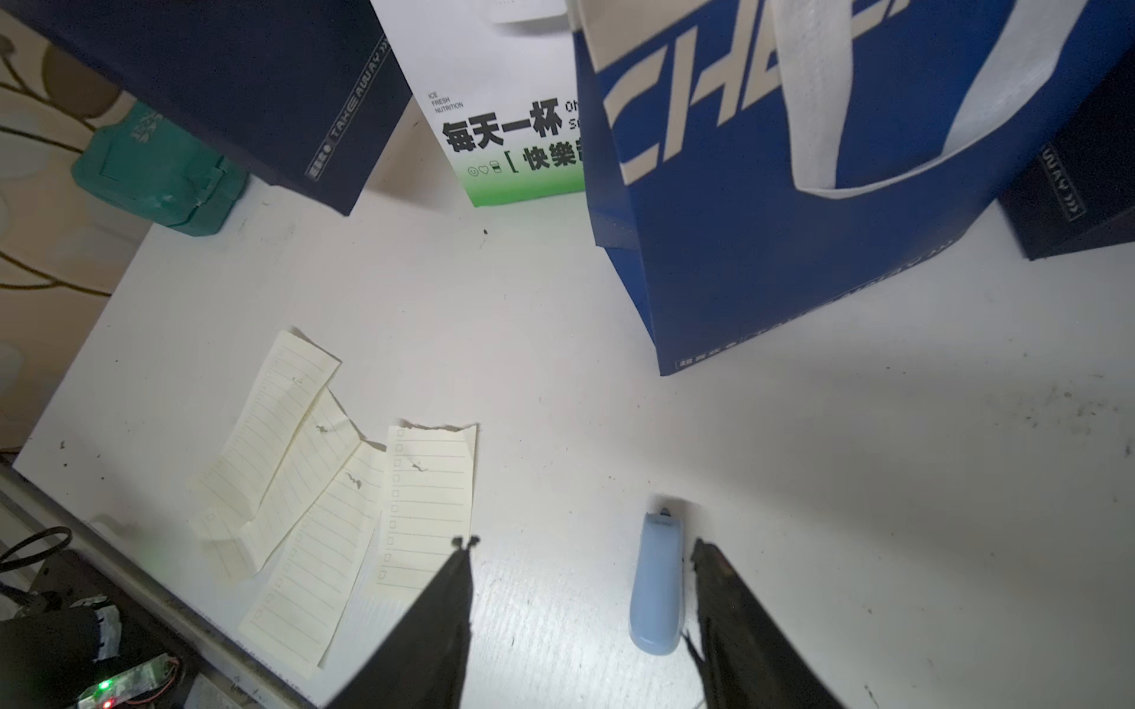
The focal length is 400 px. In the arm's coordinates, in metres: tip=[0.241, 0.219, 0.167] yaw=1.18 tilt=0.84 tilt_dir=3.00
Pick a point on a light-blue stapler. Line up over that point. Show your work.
Light-blue stapler: at (657, 582)
Going straight down, the gripper lands at: (642, 533)
Offset right in the picture ≈ 0.007 m
Offset up in the picture ≈ -0.022 m
Picture right, in the arm's axes = (cos(yaw), sin(yaw)) = (cos(1.18), sin(1.18)) = (0.381, 0.925)
Picture up, in the arm's axes = (-sin(yaw), cos(yaw)) = (-0.925, 0.381)
Move = offset right · picture right + offset up · picture up = 0.007 · (0.381, 0.925) + (-0.022) · (-0.925, 0.381) = (0.023, -0.002) m
Target = tip + move = (0.241, 0.219) + (0.023, -0.002) = (0.264, 0.217) m
Length of the move = √(0.023² + (-0.002)²) = 0.023 m
Already lined up (within 0.02 m)? 0.023 ≥ 0.02, so no
